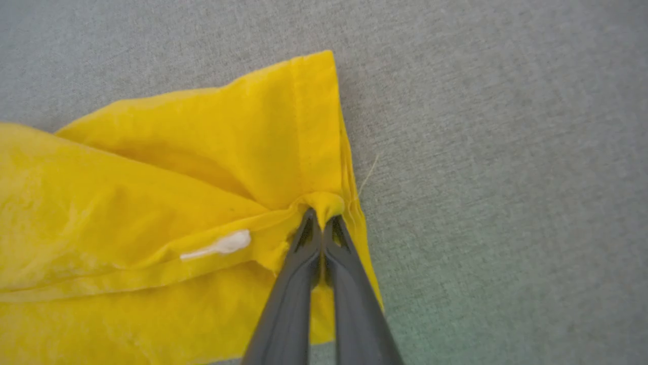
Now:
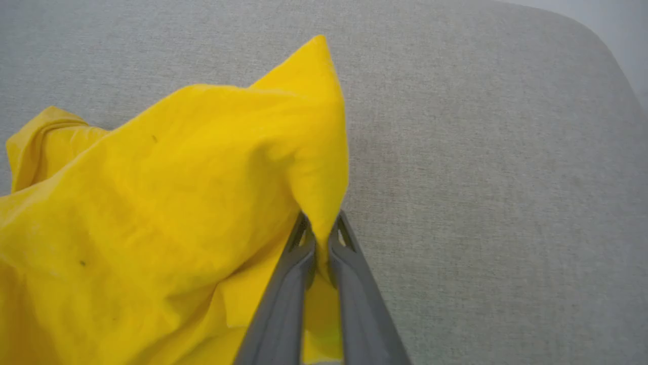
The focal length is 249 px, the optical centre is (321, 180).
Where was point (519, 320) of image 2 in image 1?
[450, 59]
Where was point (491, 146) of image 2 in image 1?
out of view
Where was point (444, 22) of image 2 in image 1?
out of view
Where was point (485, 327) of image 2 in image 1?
[405, 85]
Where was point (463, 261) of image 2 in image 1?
[352, 26]
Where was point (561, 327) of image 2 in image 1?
[514, 45]
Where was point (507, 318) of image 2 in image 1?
[431, 63]
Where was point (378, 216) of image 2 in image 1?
[234, 29]
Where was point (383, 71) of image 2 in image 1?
out of view
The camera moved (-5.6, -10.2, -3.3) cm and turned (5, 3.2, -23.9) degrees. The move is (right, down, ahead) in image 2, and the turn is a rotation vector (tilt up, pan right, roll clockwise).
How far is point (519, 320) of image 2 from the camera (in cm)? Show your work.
Same point in image 1: (450, 59)
Lens distortion: too large to triangulate
Estimated depth ≈ 14.5 cm
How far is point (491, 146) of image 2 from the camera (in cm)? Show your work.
Same point in image 1: out of view, so can't triangulate
Estimated depth ≈ 18.7 cm
